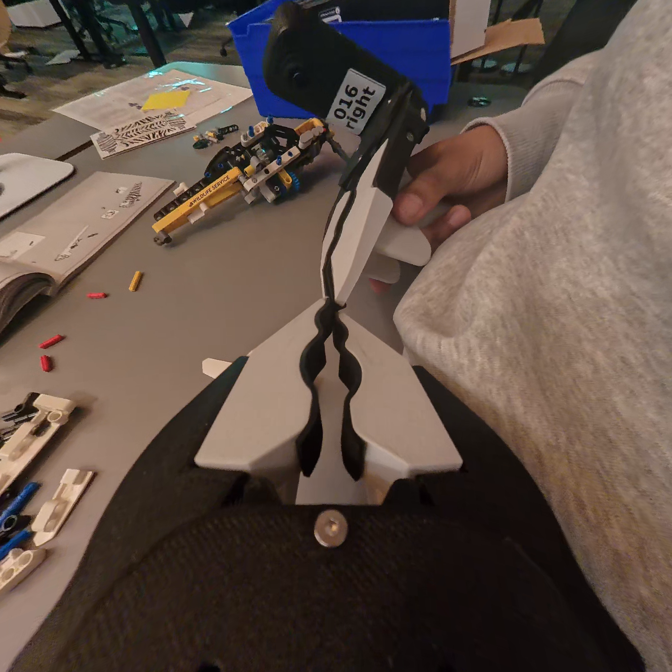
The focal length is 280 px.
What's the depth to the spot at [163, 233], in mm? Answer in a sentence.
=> Relative to the camera, the spot at [163, 233] sits at a depth of 277 mm.
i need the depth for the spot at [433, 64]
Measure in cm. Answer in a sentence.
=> In camera coordinates, the spot at [433, 64] has a depth of 33.6 cm.
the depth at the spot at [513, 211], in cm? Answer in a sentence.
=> The spot at [513, 211] lies at roughly 13.8 cm from the camera.
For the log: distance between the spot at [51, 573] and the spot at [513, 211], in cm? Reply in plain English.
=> Straight-line distance, the spot at [51, 573] to the spot at [513, 211]: 30.2 cm.
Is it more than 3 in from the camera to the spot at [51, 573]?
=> yes
